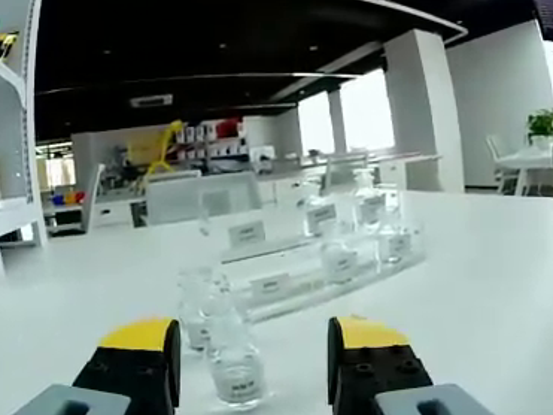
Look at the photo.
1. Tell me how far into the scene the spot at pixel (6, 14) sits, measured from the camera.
I'd say 61.7 cm.
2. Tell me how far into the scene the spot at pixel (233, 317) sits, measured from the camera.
I'd say 21.8 cm.
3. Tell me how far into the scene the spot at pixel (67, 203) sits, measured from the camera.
I'd say 231.3 cm.
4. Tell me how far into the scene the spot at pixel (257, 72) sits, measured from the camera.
I'd say 507.6 cm.
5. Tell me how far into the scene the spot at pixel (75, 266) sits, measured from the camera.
I'd say 61.9 cm.
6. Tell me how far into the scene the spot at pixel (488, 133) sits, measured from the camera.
I'd say 414.5 cm.
